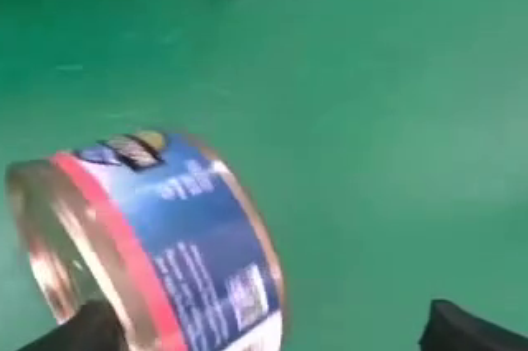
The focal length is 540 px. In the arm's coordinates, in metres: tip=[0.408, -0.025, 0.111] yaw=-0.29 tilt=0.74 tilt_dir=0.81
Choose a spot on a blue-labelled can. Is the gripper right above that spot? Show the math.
Blue-labelled can: at (157, 272)
Where the gripper would land: (235, 339)
Gap right in the image ≈ -0.020 m
Gap up in the image ≈ 0.013 m
Image right, in the arm's axes = (cos(yaw), sin(yaw)) = (cos(-0.29), sin(-0.29)) = (0.958, -0.286)
Image up, in the arm's axes = (-sin(yaw), cos(yaw)) = (0.286, 0.958)
Move = gap right × image right + gap up × image up = -0.020 × (0.958, -0.286) + 0.013 × (0.286, 0.958) = (-0.015, 0.018) m
Target = tip + move = (0.408, -0.025) + (-0.015, 0.018) = (0.393, -0.007) m
Length of the move = √((-0.015)² + 0.018²) = 0.023 m
Lined up (within 0.02 m)? 0.023 ≥ 0.02, so no
